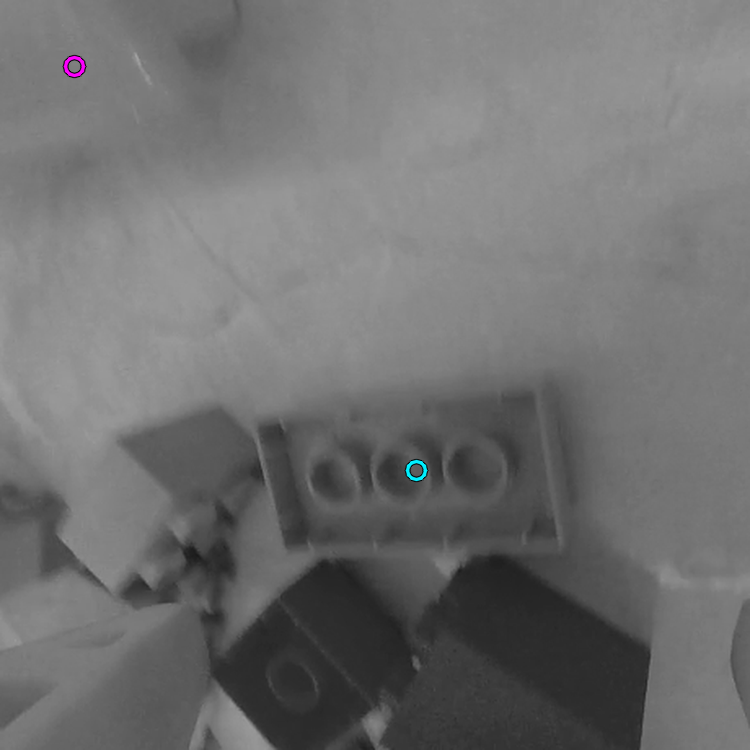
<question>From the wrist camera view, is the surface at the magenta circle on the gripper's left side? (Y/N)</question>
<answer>Y</answer>
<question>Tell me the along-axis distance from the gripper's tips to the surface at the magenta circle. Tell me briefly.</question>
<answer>Still 4.9 cm.</answer>
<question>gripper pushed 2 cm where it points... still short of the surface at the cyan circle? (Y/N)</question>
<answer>Y</answer>
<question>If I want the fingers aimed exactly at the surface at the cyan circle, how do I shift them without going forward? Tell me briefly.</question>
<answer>1.0 cm to the left and 0.0 cm up, roughly.</answer>
